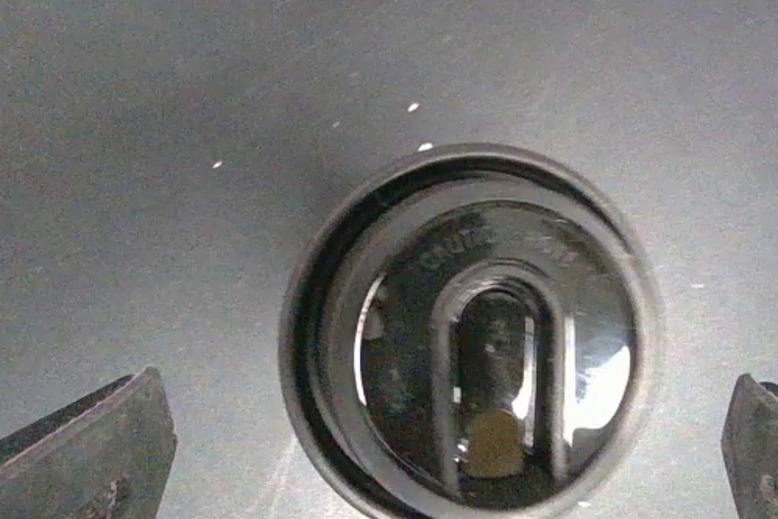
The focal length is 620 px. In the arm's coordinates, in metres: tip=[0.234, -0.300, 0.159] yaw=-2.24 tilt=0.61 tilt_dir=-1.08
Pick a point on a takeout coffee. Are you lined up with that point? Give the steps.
Takeout coffee: pixel (468, 337)
Going straight down, the gripper lands at: (414, 381)
Gap right in the picture ≈ 0.012 m
Gap up in the picture ≈ 0.008 m
Picture right, in the arm's axes = (cos(yaw), sin(yaw)) = (cos(-2.24), sin(-2.24)) = (-0.620, -0.784)
Picture up, in the arm's axes = (-sin(yaw), cos(yaw)) = (0.784, -0.620)
Move = gap right × picture right + gap up × picture up = 0.012 × (-0.620, -0.784) + 0.008 × (0.784, -0.620) = (-0.001, -0.014) m
New position = tip + move = (0.234, -0.300) + (-0.001, -0.014) = (0.233, -0.314) m
Distance to move = √((-0.001)² + (-0.014)²) = 0.014 m
Lined up (within 0.02 m)? 0.014 < 0.02, so yes
